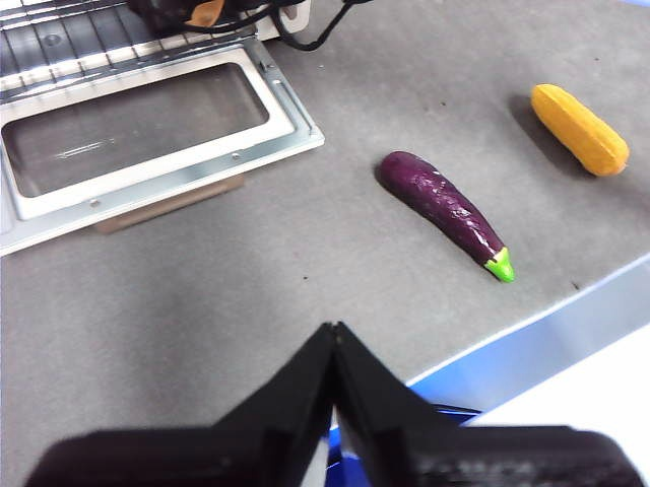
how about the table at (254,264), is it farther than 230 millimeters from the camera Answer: Yep.
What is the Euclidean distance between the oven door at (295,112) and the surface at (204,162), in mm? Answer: The surface at (204,162) lies at a distance from the oven door at (295,112) of about 102 millimeters.
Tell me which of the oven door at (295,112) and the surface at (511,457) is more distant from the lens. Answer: In this photo, of the oven door at (295,112) and the surface at (511,457), the more distant one is the oven door at (295,112).
